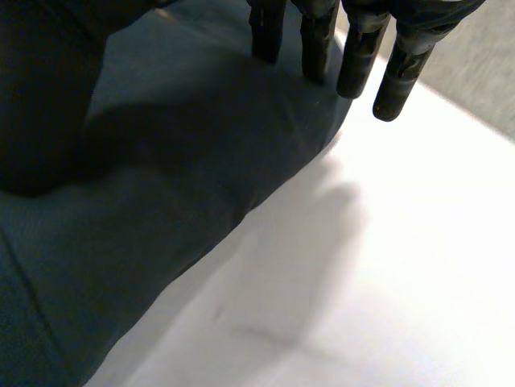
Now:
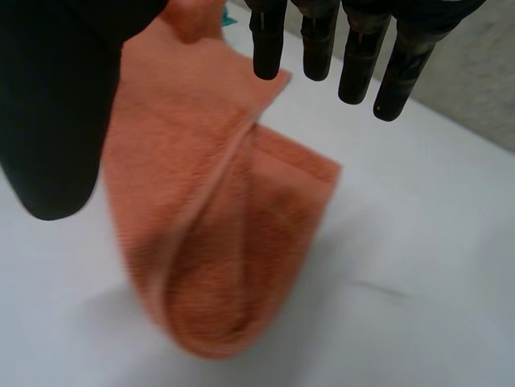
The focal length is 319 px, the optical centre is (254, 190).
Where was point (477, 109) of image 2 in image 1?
[491, 94]
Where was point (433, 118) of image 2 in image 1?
[435, 101]
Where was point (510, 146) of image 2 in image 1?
out of view
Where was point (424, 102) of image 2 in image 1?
[427, 83]
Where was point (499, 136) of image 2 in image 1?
[514, 129]
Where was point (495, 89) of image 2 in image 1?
out of view
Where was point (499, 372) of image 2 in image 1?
out of view
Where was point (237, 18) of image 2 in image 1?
out of view
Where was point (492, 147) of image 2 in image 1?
[505, 141]
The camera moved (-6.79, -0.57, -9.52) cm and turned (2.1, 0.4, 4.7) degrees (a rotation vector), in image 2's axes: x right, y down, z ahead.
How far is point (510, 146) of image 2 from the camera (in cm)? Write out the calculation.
Same point in image 1: out of view, so can't triangulate
Estimated depth ~ 54.4 cm
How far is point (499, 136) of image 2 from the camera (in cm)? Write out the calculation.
Same point in image 1: (514, 129)
Lens distortion: small
Without the rotation = (514, 129) rotated by (-2.1, -0.4, -4.7) degrees = (503, 121)
Disparity in y = 121 - 136 = -15 px
Pixels from centre = 121 - 190 = -69 px
Depth = (focal length * move down - pixels from centre * move ahead) / disparity = (319 * (-0.57) - (-69) * (-9.52)) / (-15) = (-181.83 - 656.88) / (-15) = -838.71 / (-15) = 55.9 cm
